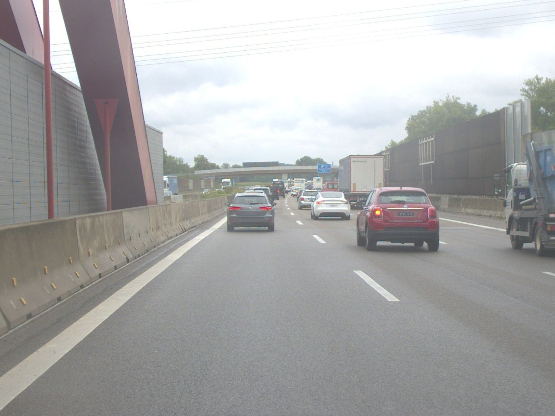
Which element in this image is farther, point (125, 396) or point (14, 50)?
point (14, 50)

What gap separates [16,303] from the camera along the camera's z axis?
40.5ft

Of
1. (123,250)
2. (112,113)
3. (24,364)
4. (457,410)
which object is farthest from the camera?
(112,113)

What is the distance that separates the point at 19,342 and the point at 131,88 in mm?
22718

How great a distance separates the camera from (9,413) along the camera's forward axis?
8.02m

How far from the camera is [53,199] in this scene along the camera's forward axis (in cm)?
2975

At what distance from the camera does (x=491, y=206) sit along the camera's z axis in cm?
7012

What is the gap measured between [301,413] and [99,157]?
31223 millimetres

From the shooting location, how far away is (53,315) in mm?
13781

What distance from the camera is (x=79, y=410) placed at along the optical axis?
8063 mm

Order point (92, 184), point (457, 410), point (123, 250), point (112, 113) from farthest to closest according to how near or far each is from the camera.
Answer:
point (92, 184) → point (112, 113) → point (123, 250) → point (457, 410)

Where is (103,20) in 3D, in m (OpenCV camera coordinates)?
(-4.53, -4.84, 30.80)

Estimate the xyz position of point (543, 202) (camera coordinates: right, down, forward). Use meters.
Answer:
(6.15, -0.11, 27.60)

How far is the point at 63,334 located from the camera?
12.4 meters

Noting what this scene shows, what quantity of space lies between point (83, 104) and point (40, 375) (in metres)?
26.1

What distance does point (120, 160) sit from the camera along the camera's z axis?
34.2 m

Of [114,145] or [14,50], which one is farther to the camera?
[114,145]

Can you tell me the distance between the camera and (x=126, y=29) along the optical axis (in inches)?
1231

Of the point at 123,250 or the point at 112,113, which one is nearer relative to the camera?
the point at 123,250

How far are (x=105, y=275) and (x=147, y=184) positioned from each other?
20.3 m

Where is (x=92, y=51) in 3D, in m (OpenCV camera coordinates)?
(-5.00, -4.19, 32.00)

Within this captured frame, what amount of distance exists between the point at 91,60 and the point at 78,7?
2444 millimetres

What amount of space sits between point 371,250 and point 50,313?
16.2 meters
